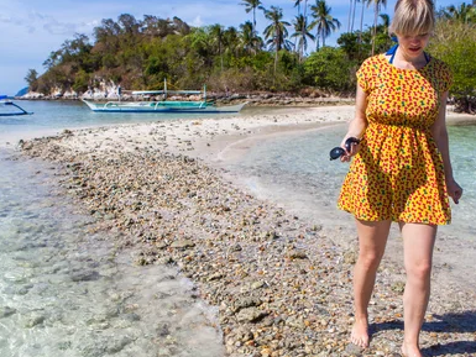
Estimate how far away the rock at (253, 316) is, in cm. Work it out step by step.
Edge pixels: (235, 315), (267, 314)
True size: about 24.4 cm
Apparent size = sqrt((267 - 235)^2 + (315 - 314)^2) = 32 px
Focal length: about 450 px
Depth = focal length * true size / apparent size = 450 * 24.4 / 32 = 343.1 cm
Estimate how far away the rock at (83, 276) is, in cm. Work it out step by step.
Edge pixels: (70, 276), (99, 274)
True size: about 28.5 cm
Apparent size = sqrt((99 - 70)^2 + (276 - 274)^2) = 29 px
Depth = focal length * true size / apparent size = 450 * 28.5 / 29 = 442.2 cm
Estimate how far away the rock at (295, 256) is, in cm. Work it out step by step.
Edge pixels: (285, 256), (306, 254)
True size: about 21.6 cm
Apparent size = sqrt((306 - 285)^2 + (256 - 254)^2) = 21 px
Depth = focal length * true size / apparent size = 450 * 21.6 / 21 = 462.9 cm
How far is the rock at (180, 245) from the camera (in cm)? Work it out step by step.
Edge pixels: (170, 245), (194, 245)
True size: about 27.6 cm
Apparent size = 194 - 170 = 24 px
Depth = focal length * true size / apparent size = 450 * 27.6 / 24 = 517.5 cm
